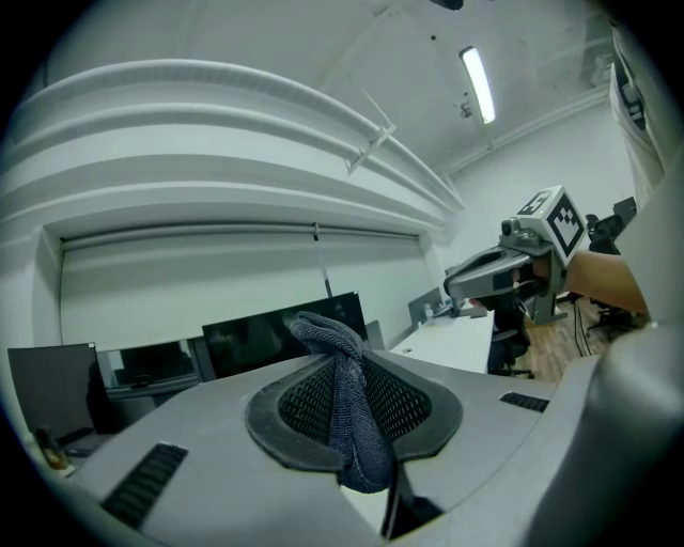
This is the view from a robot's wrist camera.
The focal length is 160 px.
Input: Report the depth value at the point at (437,310). In inches, please. Leave out the unit.
Output: 60.7
Input: Compare the depth of the dark monitor near (281,338) and the point at (336,376); which is closer to the camera?
Output: point at (336,376)
Input: From the camera, how far is the point at (214,266) in inches? Leave out the unit.
Output: 29.7
